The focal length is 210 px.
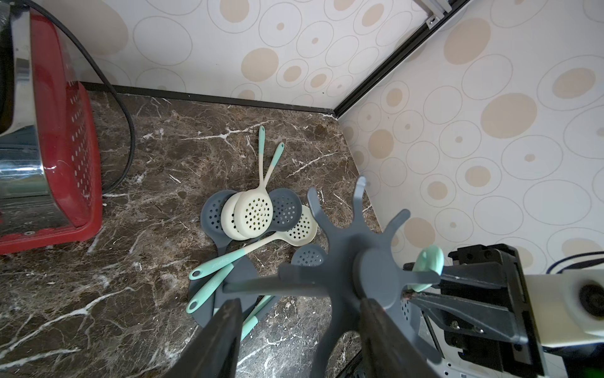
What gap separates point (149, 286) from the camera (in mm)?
364

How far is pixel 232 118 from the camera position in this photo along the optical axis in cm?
57.8

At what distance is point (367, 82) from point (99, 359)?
955mm

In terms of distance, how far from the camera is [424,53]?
0.668m

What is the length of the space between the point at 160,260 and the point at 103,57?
385 millimetres

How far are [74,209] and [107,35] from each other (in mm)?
313

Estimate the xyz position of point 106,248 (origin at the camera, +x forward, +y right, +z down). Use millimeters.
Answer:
(349, -320, 92)

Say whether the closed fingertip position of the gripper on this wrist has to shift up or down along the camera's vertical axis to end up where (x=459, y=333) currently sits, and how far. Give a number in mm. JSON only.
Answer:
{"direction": "down", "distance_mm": 78}

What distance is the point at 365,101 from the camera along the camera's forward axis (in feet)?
2.760

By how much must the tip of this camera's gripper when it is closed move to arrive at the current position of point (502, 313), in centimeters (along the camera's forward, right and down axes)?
(7.8, 16.7, 4.6)

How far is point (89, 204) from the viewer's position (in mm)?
302

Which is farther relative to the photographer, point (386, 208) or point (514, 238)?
point (386, 208)

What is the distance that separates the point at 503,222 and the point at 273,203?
63.3 centimetres

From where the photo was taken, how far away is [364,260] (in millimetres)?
108

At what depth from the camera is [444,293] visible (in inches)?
8.38

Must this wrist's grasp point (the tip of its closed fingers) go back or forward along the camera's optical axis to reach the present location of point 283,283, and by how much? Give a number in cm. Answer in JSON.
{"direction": "forward", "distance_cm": 2.9}

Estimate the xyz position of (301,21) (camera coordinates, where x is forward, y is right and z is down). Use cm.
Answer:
(49.6, 0.4, -36.6)

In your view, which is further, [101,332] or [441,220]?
[441,220]

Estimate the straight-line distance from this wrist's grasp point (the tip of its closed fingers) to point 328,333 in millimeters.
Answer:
18

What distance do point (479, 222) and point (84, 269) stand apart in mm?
915

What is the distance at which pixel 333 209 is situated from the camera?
68.4 cm

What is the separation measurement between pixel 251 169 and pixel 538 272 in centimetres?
78.8

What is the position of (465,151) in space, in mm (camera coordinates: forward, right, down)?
(624, 490, -102)

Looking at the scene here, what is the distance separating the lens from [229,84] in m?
0.587

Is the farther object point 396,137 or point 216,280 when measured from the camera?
point 396,137

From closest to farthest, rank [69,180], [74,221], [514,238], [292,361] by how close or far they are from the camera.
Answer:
[69,180] → [74,221] → [292,361] → [514,238]

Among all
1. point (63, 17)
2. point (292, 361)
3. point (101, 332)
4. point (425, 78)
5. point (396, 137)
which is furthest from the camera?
point (396, 137)
